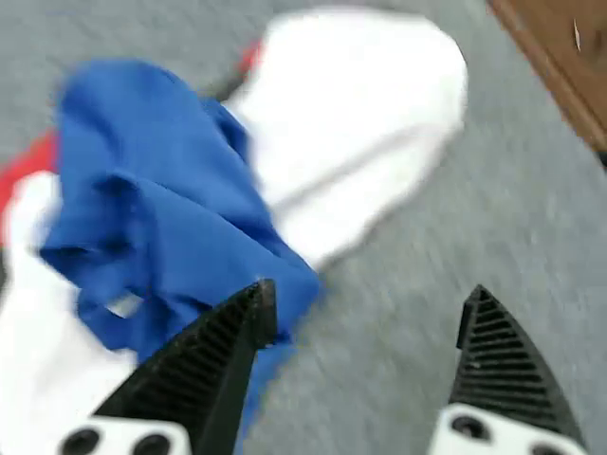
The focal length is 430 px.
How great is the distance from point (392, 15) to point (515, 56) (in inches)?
4.23

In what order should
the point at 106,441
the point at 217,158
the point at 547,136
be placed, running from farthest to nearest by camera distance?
the point at 547,136 > the point at 217,158 > the point at 106,441

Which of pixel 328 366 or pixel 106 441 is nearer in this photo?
pixel 106 441

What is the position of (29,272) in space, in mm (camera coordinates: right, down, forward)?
(-164, 31, 272)

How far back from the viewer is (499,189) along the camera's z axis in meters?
0.33

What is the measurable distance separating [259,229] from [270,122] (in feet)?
0.28

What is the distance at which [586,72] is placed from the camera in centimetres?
36.4

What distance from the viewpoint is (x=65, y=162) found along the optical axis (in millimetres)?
259

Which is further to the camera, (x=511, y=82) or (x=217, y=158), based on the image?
(x=511, y=82)

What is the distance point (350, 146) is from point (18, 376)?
0.26 meters

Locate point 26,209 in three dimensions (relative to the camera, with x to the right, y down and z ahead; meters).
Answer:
(-0.170, -0.008, 0.277)

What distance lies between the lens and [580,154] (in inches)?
13.68

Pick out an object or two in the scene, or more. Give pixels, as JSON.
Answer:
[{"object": "crumpled blue shirt", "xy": [152, 209]}]

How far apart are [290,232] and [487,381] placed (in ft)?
0.72

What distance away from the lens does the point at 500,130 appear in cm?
34.0

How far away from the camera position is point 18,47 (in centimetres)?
29.6

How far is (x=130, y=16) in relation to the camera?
12.27 inches

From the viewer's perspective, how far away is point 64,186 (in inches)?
10.01
